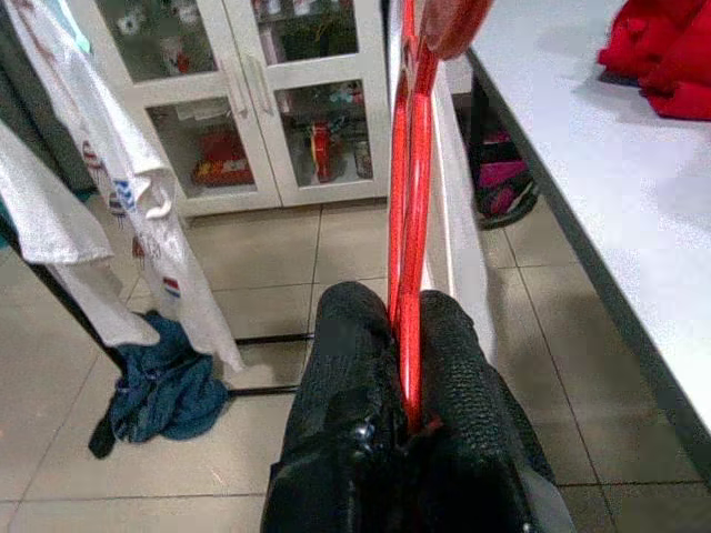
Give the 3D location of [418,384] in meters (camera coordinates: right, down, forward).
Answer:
(0.010, 0.019, 0.068)

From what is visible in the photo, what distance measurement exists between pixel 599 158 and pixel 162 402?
0.95 metres

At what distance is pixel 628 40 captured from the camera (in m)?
0.34

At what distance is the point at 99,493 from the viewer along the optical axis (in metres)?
0.87

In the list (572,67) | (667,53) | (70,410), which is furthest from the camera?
(70,410)

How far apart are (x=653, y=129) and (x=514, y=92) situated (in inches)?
4.09

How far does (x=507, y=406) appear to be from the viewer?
0.06m

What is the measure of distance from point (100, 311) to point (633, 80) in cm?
77.0

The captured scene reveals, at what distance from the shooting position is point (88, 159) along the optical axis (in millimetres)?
675

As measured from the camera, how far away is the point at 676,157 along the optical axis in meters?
0.27

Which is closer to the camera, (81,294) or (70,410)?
(81,294)

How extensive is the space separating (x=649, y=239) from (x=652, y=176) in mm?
57

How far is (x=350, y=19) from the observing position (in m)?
1.06

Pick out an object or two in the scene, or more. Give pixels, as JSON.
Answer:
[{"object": "red hanger", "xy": [407, 189]}]

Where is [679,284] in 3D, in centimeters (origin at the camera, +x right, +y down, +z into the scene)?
(14.3, 1.0, 19.8)

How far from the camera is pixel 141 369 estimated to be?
1.02 metres

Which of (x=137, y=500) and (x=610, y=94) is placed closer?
(x=610, y=94)

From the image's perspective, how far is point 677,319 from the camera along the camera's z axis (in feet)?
0.61
